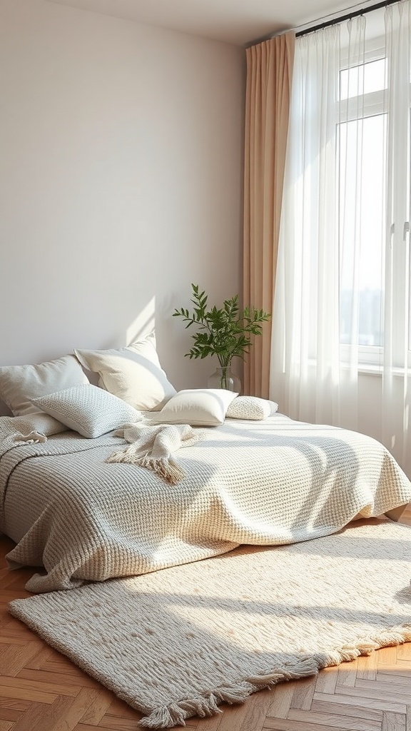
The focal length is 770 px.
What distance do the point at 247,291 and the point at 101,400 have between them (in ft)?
5.52

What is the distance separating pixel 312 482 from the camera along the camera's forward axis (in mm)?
3396

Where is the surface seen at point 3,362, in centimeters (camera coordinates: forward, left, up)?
(420, 110, 2)

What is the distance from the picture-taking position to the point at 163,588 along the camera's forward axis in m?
2.81

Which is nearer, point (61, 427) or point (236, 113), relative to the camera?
point (61, 427)

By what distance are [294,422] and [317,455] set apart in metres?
0.60

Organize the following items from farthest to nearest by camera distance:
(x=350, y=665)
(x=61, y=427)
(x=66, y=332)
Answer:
1. (x=66, y=332)
2. (x=61, y=427)
3. (x=350, y=665)

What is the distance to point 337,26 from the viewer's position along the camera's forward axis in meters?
4.39

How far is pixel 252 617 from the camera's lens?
8.44 ft

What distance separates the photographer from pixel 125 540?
2.88 metres

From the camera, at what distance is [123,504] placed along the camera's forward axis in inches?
114

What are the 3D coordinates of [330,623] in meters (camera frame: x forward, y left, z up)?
(2.53, -0.41, -0.85)

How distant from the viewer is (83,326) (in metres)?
4.48

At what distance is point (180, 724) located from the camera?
1985mm

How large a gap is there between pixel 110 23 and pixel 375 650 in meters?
3.68

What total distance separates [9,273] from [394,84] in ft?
7.56

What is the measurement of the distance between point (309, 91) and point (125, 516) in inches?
115

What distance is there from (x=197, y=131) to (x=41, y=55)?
1.11 meters

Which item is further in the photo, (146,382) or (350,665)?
(146,382)

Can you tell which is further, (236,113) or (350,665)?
(236,113)

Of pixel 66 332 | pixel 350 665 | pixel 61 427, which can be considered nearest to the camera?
pixel 350 665

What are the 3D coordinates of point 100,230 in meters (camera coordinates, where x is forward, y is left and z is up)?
(4.51, 0.62, 0.79)

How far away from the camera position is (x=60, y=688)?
2170 mm
